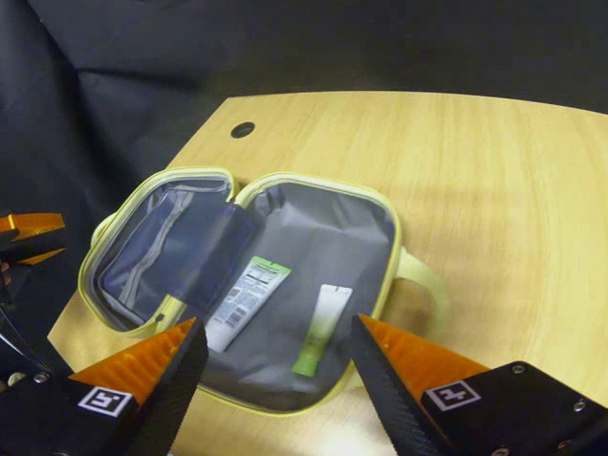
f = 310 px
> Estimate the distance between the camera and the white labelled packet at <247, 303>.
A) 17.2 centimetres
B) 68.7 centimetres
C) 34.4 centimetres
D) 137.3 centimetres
C
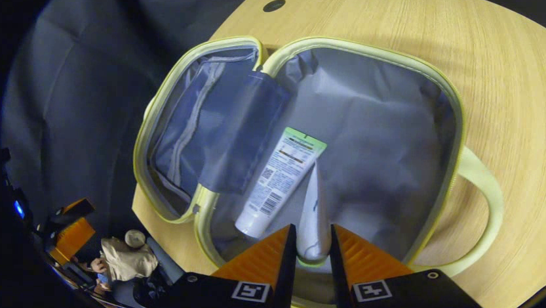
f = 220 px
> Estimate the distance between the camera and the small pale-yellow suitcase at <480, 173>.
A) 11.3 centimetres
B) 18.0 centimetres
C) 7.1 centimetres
A
